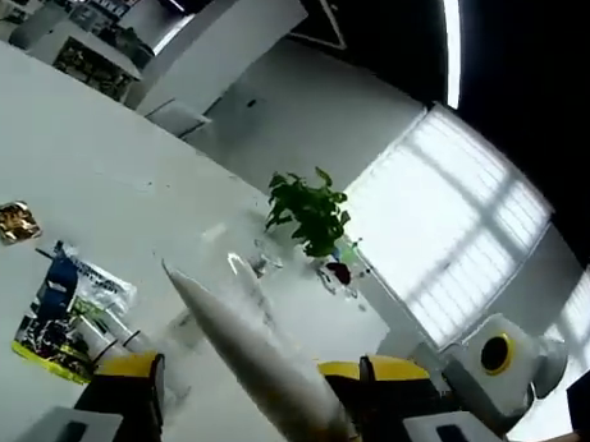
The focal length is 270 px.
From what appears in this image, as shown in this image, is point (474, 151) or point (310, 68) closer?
point (474, 151)

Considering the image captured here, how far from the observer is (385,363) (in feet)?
0.295

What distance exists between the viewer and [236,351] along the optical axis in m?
0.085

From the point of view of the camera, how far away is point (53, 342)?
150mm

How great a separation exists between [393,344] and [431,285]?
62.9 cm

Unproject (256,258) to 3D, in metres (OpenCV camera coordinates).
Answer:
(-0.041, 0.041, 0.289)

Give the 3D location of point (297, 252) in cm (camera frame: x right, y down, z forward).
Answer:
(1.3, 14.6, 126.5)

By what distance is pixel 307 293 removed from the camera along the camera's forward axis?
35.62 inches

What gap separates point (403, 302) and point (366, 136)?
68.10 inches

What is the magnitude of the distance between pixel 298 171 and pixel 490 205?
207.3cm

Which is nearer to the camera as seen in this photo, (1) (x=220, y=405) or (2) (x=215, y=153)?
(1) (x=220, y=405)

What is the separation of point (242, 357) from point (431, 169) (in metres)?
2.812

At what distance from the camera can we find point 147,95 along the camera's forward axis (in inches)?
89.17

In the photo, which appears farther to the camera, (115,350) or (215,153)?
(215,153)

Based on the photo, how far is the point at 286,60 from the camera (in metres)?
3.440

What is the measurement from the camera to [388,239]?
2.456 metres

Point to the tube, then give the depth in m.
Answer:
(251,358), 0.086 m

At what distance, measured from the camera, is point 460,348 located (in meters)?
0.162
